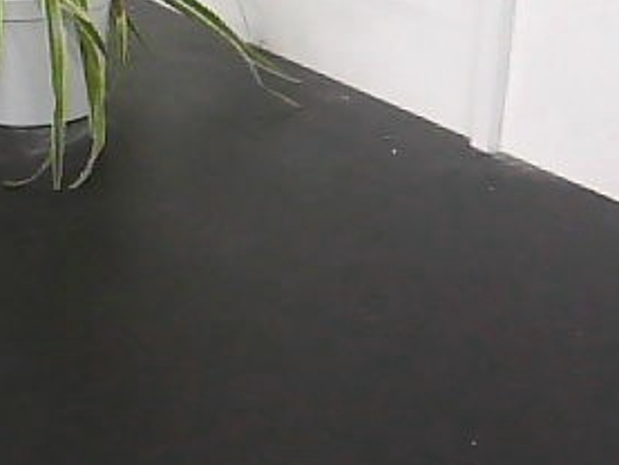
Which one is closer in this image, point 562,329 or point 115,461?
point 115,461

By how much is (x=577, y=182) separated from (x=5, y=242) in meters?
0.491

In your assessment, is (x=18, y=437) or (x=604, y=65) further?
(x=604, y=65)

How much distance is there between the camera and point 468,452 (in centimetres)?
62.4

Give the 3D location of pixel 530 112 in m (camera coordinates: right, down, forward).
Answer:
(0.200, -0.109, 1.009)

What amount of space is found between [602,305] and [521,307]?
57mm

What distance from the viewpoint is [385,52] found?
115.7cm

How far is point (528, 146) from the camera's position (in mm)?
1022

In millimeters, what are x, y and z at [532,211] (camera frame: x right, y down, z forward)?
(187, -18, 926)

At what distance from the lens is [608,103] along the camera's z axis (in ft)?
3.064

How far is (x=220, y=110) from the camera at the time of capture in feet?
3.714

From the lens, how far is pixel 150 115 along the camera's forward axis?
1.114 m

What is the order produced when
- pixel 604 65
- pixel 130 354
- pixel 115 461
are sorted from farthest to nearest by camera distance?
pixel 604 65 > pixel 130 354 > pixel 115 461

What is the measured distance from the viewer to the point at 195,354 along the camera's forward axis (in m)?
0.714

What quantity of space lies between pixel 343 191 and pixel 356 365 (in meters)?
0.281

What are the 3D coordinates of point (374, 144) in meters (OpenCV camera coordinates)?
(0.062, -0.084, 1.057)

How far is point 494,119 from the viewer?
104.2 centimetres

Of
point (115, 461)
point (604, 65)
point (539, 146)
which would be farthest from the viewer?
point (539, 146)

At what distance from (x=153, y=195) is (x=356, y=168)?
186mm

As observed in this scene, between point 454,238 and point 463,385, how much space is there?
21.0 cm

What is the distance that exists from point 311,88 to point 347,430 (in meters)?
0.623

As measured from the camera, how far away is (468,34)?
3.447 ft

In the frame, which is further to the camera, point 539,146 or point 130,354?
point 539,146
